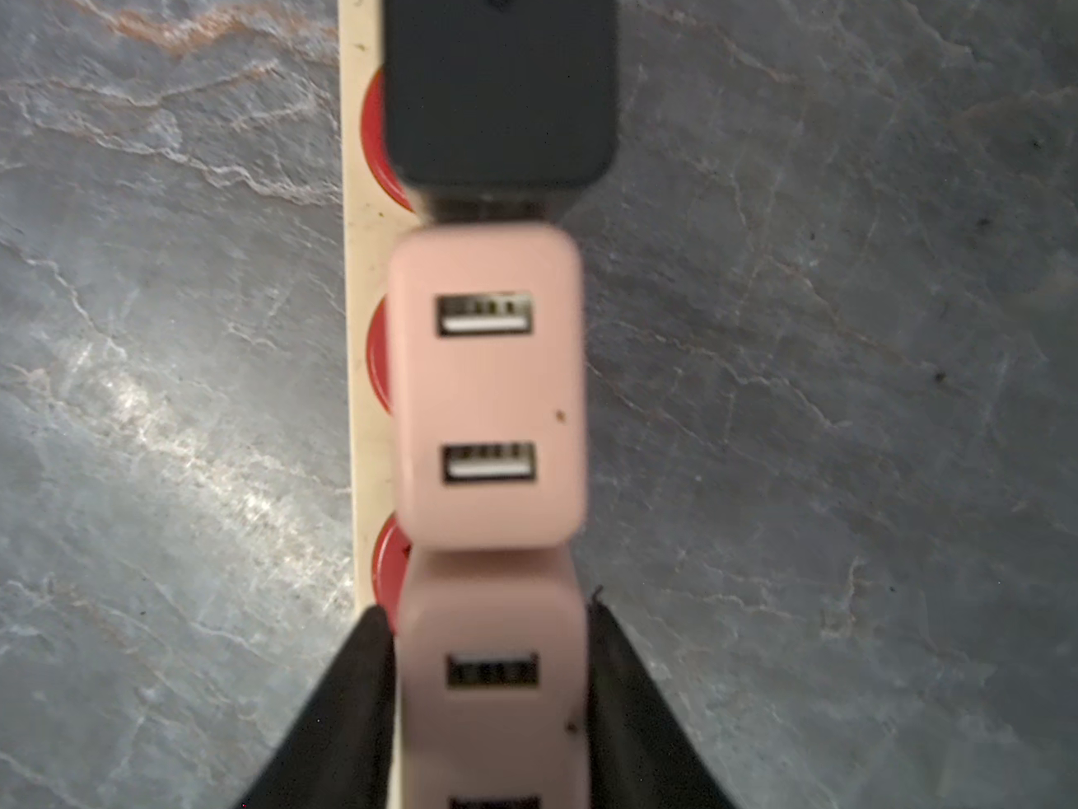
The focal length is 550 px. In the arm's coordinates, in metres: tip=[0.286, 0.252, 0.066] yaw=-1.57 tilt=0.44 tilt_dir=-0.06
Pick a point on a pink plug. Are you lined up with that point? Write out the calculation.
Pink plug: pixel (492, 712)
Going straight down, the gripper lands at: (481, 645)
Offset right in the picture ≈ 0.001 m
Offset up in the picture ≈ 0.003 m
Picture right, in the arm's axes = (cos(yaw), sin(yaw)) = (cos(-1.57), sin(-1.57)) = (0.001, -1.000)
Picture up, in the arm's axes = (-sin(yaw), cos(yaw)) = (1.000, 0.001)
Move = offset right × picture right + offset up × picture up = 0.001 × (0.001, -1.000) + 0.003 × (1.000, 0.001) = (0.003, -0.001) m
New position = tip + move = (0.286, 0.252) + (0.003, -0.001) = (0.289, 0.251) m
Distance to move = √(0.003² + (-0.001)²) = 0.003 m
Lined up (within 0.02 m)? 0.003 < 0.02, so yes
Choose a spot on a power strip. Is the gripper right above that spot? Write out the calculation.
Power strip: pixel (364, 250)
Going straight down, the gripper lands at: (481, 645)
Offset right in the picture ≈ -0.026 m
Offset up in the picture ≈ 0.067 m
Picture right, in the arm's axes = (cos(yaw), sin(yaw)) = (cos(-1.57), sin(-1.57)) = (0.001, -1.000)
Picture up, in the arm's axes = (-sin(yaw), cos(yaw)) = (1.000, 0.001)
Move = offset right × picture right + offset up × picture up = -0.026 × (0.001, -1.000) + 0.067 × (1.000, 0.001) = (0.067, 0.026) m
New position = tip + move = (0.286, 0.252) + (0.067, 0.026) = (0.353, 0.278) m
Distance to move = √(0.067² + 0.026²) = 0.072 m
Lined up (within 0.02 m)? 0.072 ≥ 0.02, so no
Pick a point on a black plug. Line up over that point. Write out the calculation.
Black plug: pixel (499, 9)
Going straight down, the gripper lands at: (481, 645)
Offset right in the picture ≈ 0.001 m
Offset up in the picture ≈ 0.088 m
Picture right, in the arm's axes = (cos(yaw), sin(yaw)) = (cos(-1.57), sin(-1.57)) = (0.001, -1.000)
Picture up, in the arm's axes = (-sin(yaw), cos(yaw)) = (1.000, 0.001)
Move = offset right × picture right + offset up × picture up = 0.001 × (0.001, -1.000) + 0.088 × (1.000, 0.001) = (0.088, -0.001) m
New position = tip + move = (0.286, 0.252) + (0.088, -0.001) = (0.374, 0.251) m
Distance to move = √(0.088² + (-0.001)²) = 0.088 m
Lined up to begin with (within 0.02 m)? 0.088 ≥ 0.02, so no
